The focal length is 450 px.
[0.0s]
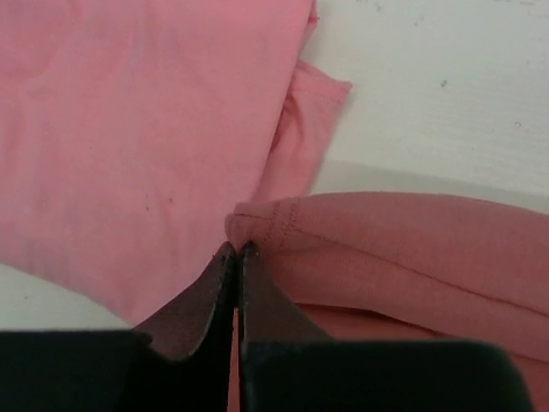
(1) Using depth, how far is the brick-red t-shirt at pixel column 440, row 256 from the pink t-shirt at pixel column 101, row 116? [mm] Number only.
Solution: 197
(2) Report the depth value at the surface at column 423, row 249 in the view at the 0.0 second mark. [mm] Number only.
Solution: 200
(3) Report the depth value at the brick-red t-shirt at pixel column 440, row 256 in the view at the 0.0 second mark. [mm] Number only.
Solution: 201
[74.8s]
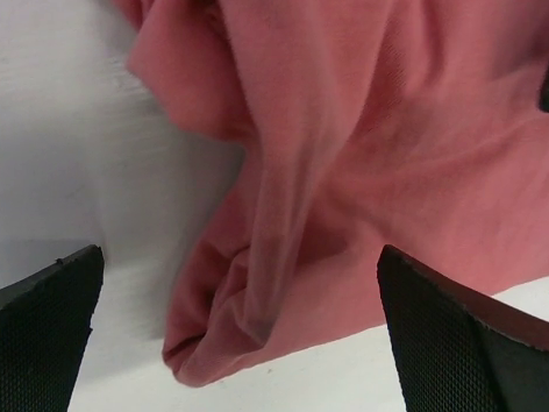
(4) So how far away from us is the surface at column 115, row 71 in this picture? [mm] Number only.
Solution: 124
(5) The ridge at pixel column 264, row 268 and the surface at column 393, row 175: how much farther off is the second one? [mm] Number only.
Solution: 28
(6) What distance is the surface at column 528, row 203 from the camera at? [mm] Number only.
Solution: 182
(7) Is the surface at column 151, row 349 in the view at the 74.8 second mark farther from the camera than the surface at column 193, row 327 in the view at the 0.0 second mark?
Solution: yes
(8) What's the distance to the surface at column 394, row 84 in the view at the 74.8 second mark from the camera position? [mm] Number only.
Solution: 122
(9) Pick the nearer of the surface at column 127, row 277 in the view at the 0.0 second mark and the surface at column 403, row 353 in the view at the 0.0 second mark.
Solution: surface at column 403, row 353 in the view at the 0.0 second mark
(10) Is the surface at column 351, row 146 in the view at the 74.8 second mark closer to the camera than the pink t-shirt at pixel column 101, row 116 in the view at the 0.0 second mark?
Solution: yes
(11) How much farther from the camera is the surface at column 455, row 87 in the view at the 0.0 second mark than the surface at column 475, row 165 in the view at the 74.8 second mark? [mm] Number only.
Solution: 105
